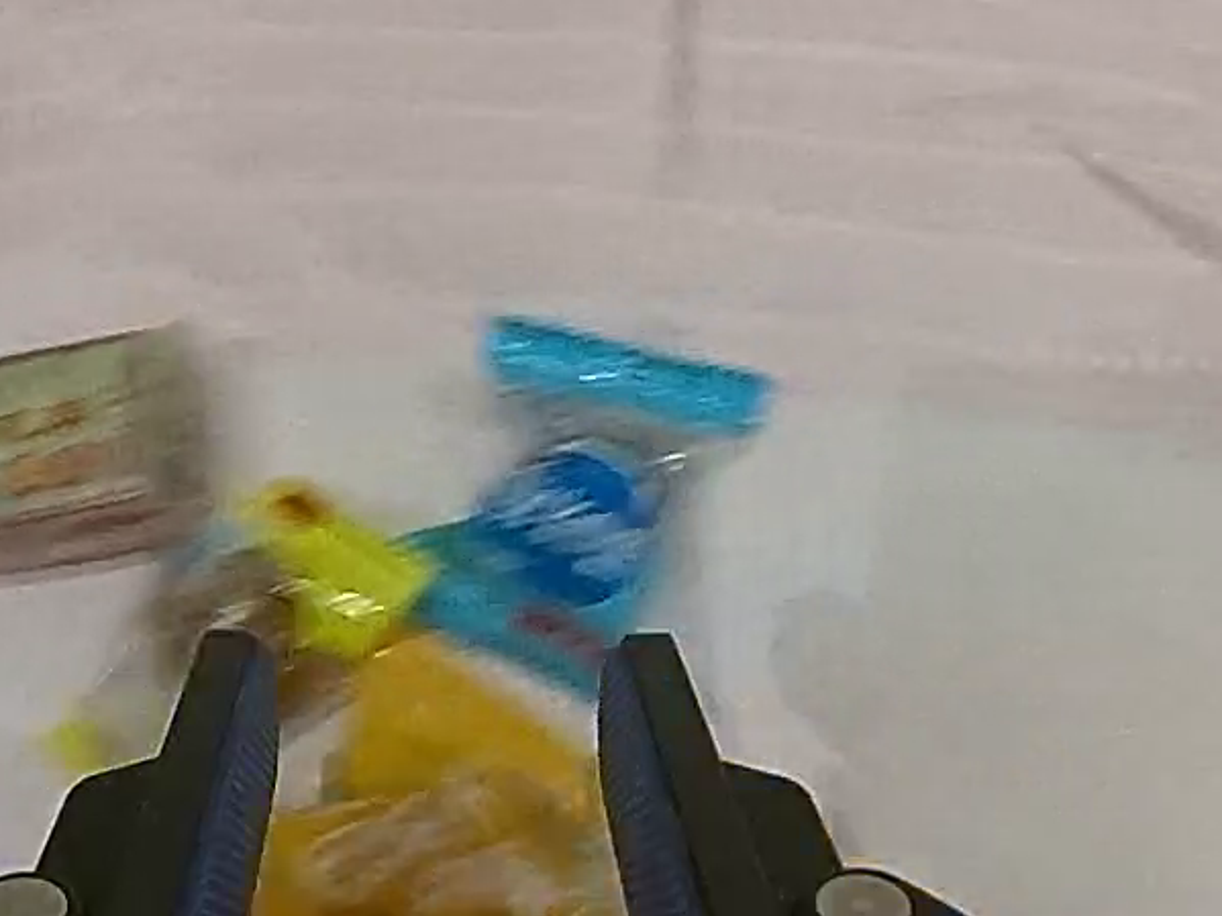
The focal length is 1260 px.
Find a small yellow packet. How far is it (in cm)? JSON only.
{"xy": [329, 572], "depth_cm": 18.0}
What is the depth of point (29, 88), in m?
0.25
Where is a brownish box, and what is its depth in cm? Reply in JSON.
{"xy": [54, 462], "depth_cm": 18.9}
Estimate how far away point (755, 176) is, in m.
0.22
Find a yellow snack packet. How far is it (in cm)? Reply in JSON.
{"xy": [462, 837], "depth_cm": 15.0}
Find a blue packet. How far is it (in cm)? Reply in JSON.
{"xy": [584, 494], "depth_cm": 17.9}
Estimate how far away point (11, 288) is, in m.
0.23
